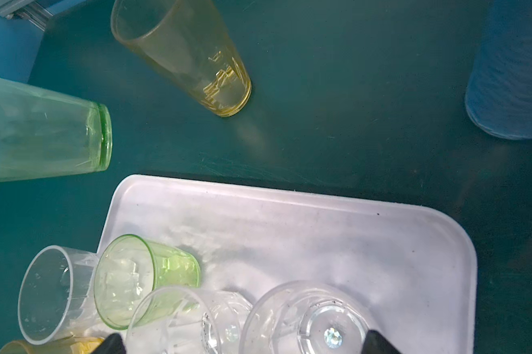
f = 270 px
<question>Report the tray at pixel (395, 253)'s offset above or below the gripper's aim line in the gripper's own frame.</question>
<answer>Down 4.4 centimetres.</answer>
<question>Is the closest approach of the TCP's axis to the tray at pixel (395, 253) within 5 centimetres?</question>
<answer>No.</answer>
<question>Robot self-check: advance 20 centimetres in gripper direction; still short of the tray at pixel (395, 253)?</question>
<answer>No.</answer>
